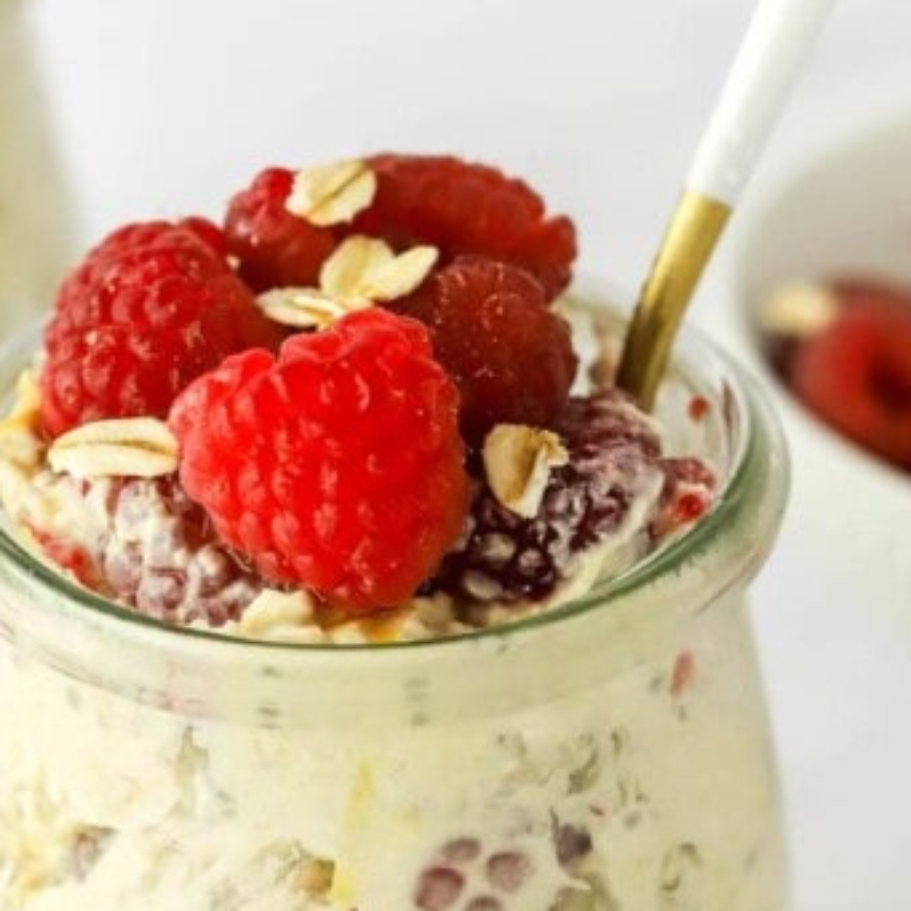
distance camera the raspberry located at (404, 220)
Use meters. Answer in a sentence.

Measured from the camera, the raspberry located at (404, 220) is 0.434 m away.

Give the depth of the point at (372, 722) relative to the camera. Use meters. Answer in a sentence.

From where the picture was taken, the point at (372, 722) is about 0.407 m away.

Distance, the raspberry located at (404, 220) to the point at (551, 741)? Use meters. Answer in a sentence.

The straight-line distance between the raspberry located at (404, 220) and the point at (551, 741) is 0.048 m.

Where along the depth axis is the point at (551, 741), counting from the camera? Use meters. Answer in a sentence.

The point at (551, 741) sits 0.414 m from the camera.

